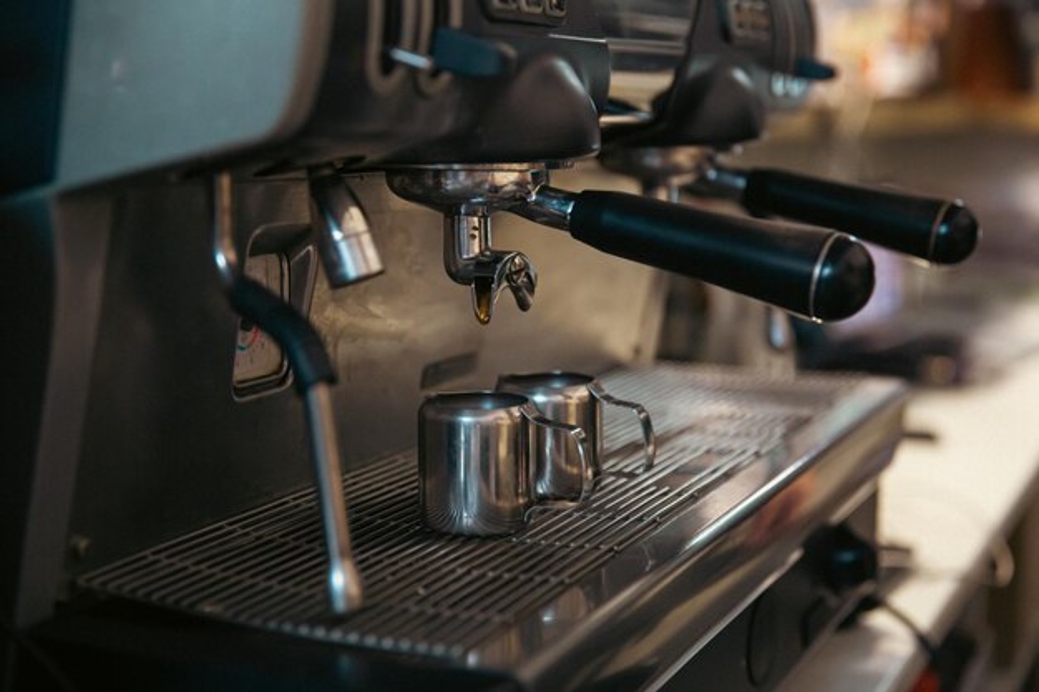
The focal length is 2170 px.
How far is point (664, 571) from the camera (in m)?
1.070
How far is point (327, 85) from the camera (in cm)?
92.3
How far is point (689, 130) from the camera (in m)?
1.268
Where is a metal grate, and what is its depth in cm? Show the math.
Pixel: (470, 571)
Opposite edges: (85, 584), (848, 385)
Apparent size = √((848 - 85)² + (584 - 385)²) = 789 px
True size ≈ 40.0 cm
Depth = focal length · true size / apparent size = 2170 · 40.0 / 789 = 110.0 cm
